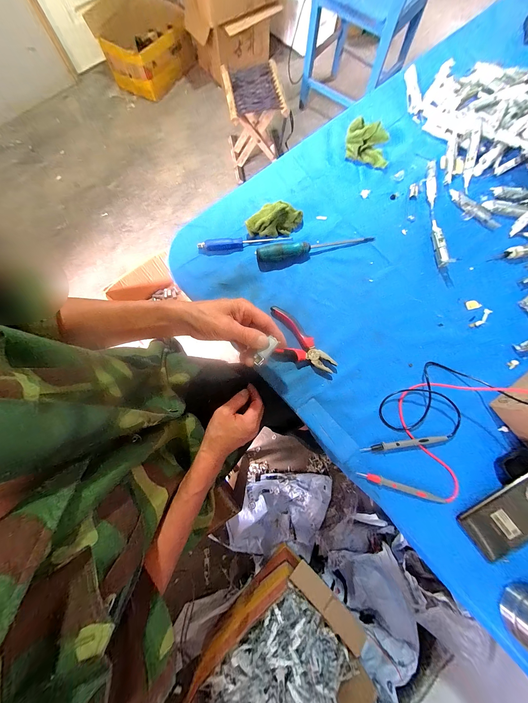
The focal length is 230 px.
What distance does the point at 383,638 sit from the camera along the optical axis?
26.92 inches

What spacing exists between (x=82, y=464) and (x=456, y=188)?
32.12 inches

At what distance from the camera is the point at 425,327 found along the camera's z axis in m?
0.444

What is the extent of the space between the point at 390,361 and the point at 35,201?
1.910m

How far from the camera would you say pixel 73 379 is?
0.246 m

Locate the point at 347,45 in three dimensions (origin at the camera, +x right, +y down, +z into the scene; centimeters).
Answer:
(50.0, -183.6, 136.2)

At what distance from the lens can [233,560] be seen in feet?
2.876

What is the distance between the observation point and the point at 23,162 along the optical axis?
129.8cm

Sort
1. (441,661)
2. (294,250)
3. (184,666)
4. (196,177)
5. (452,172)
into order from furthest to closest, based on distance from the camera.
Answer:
(196,177), (184,666), (441,661), (452,172), (294,250)

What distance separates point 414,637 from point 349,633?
178mm

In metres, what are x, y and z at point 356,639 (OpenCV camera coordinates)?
(0.274, 0.850, 0.672)

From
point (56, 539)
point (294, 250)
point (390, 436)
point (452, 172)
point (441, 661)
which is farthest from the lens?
point (441, 661)

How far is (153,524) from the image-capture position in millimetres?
305

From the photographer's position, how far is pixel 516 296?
17.86 inches

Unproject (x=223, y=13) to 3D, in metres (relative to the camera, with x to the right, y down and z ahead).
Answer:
(-0.206, -1.715, 1.153)

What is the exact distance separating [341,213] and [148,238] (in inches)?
44.40

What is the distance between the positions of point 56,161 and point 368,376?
2.028 m

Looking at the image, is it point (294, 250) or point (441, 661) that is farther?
point (441, 661)

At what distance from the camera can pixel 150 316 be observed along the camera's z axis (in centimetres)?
32.1

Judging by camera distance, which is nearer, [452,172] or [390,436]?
[390,436]

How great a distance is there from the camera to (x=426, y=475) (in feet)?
1.243

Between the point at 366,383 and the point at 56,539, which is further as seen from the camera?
the point at 366,383

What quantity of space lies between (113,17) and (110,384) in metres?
2.410
